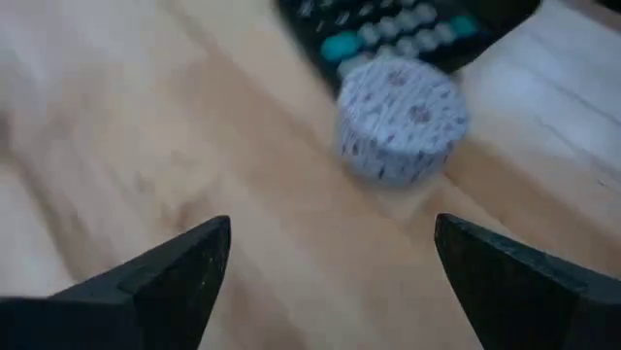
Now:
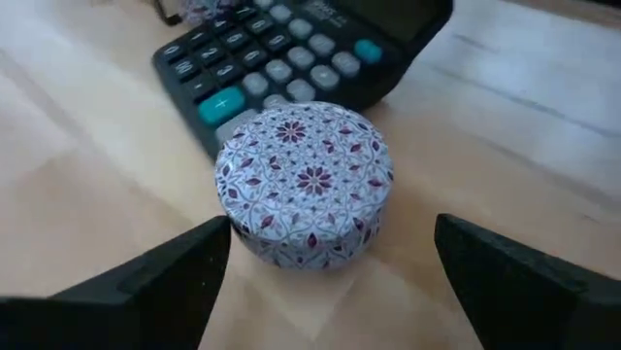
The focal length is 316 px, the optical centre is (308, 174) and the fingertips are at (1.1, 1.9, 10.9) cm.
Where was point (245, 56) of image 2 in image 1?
[359, 11]
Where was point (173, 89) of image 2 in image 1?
[298, 27]
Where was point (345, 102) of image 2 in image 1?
[439, 64]
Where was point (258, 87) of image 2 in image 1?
[372, 38]
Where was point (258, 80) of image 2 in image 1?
[372, 32]
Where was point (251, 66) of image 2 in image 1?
[366, 18]
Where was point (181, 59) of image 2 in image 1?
[304, 2]
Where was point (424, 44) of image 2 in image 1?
[509, 29]
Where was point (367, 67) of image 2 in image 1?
[460, 39]
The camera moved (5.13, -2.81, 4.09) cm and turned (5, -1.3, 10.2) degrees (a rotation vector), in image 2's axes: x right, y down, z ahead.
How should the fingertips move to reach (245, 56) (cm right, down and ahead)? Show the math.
In image 1: (359, 11)
Lens distortion: small
Without the rotation = (359, 11) rotated by (-5, 1.3, -10.2) degrees = (338, 37)
Parallax in x = 338 - 245 = 93 px
Pixels from centre = 338 - 308 = 30 px
Depth = (focal length * move right - pixels from centre * move ahead) / parallax = (316 * 5.13 - 30 * 4.09) / 93 = (1621.08 - 122.7) / 93 = 1498.38 / 93 = 16.1 cm
Right of the camera = (x - centre x) * depth / focal length = (245 - 308) * 16.1 / 316 = -3.2 cm
Down from the camera = (y - centre y) * depth / focal length = (56 - 174) * 16.1 / 316 = -6.0 cm
From the fingertips = (right, down, depth) - fingertips = (-3.2, -6.0, 16.1) - (1.1, 1.9, 10.9) = (-4.3, -7.9, 5.2) cm
If I closed now, would that point be between the fingertips? no
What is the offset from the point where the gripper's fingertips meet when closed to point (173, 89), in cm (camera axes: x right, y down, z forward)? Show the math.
In image 1: (298, 27)
Lens distortion: small
Without the rotation = (298, 27) rotated by (-5, 1.3, -10.2) degrees = (283, 63)
Parallax in x = 283 - 173 = 110 px
Pixels from centre = 283 - 308 = -25 px
Depth = (focal length * move right - pixels from centre * move ahead) / parallax = (316 * 5.13 - (-25) * 4.09) / 110 = (1621.08 - (-102.25)) / 110 = 1723.33 / 110 = 15.7 cm
Right of the camera = (x - centre x) * depth / focal length = (173 - 308) * 15.7 / 316 = -6.7 cm
Down from the camera = (y - centre y) * depth / focal length = (89 - 174) * 15.7 / 316 = -4.2 cm
From the fingertips = (right, down, depth) - fingertips = (-6.7, -4.2, 15.7) - (1.1, 1.9, 10.9) = (-7.8, -6.1, 4.8) cm
If I closed now, would that point be between the fingertips? no
